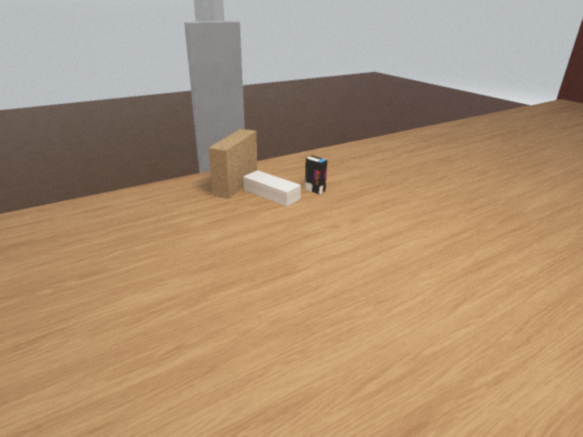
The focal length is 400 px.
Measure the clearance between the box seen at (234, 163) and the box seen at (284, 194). 0.7 centimetres.
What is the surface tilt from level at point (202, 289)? 0 deg.
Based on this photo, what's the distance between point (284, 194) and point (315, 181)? 7.0 centimetres.
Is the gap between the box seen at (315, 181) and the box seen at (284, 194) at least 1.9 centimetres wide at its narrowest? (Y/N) Y.
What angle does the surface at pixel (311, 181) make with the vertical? 0 deg.
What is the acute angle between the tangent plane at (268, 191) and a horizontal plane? 89 deg.
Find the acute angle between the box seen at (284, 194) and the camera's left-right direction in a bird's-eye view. 39 deg.
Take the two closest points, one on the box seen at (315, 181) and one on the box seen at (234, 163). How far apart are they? 10.3 centimetres.
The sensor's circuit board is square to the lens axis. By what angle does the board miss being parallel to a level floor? 61 deg.
